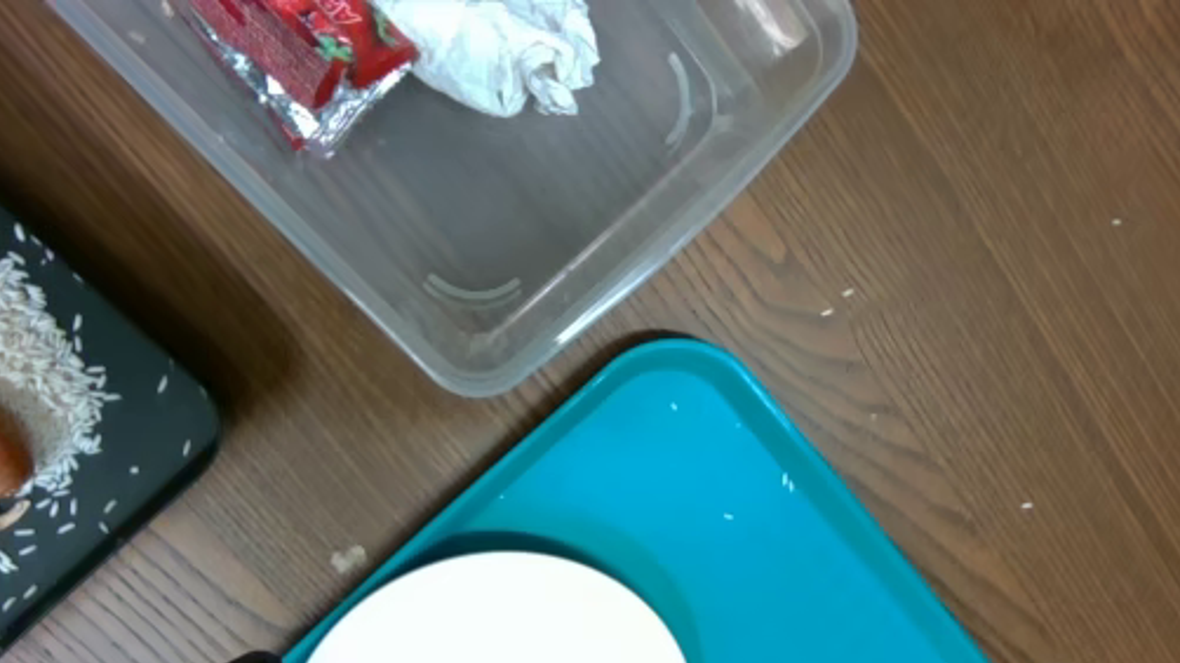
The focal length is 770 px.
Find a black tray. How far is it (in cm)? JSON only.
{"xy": [158, 426], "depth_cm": 29.9}
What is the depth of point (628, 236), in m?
0.339
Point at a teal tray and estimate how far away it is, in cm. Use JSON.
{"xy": [671, 485], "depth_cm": 36.5}
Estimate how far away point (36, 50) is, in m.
0.282
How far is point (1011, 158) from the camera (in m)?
0.387
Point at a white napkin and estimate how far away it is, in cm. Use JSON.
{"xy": [508, 48], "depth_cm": 27.8}
